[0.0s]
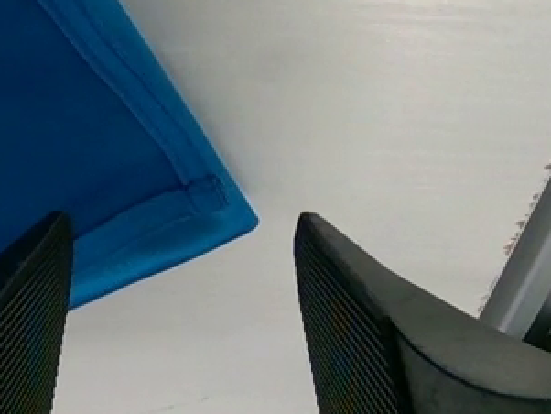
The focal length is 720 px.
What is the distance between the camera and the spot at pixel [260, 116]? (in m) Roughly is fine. The spot at pixel [260, 116] sits about 0.18m away.
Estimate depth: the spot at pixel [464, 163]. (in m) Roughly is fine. 0.20m from the camera.
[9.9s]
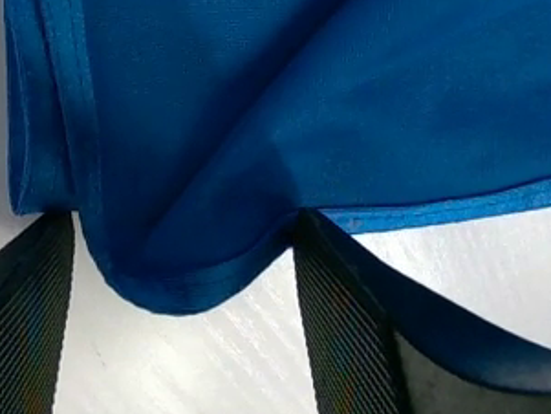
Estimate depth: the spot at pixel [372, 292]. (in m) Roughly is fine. Roughly 0.10m.
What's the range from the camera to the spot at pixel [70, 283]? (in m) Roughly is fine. I'd say 0.15m.
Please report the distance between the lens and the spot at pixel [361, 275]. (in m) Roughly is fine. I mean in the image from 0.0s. The spot at pixel [361, 275] sits about 0.11m away.
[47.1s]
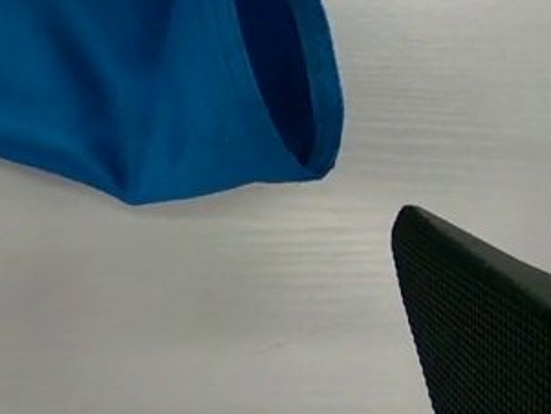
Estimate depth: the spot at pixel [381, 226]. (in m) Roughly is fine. It's roughly 0.25m from the lens.
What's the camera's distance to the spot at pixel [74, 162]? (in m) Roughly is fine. 0.23m or so.
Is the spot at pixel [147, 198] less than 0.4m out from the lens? yes
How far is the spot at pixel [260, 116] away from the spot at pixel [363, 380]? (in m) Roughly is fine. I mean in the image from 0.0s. That's roughly 0.10m.
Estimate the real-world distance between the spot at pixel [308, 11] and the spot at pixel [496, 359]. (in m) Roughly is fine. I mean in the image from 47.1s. About 0.09m apart.
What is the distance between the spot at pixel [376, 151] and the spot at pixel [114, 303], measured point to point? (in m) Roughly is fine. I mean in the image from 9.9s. 0.07m
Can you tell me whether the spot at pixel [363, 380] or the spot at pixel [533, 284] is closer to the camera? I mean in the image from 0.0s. The spot at pixel [363, 380].
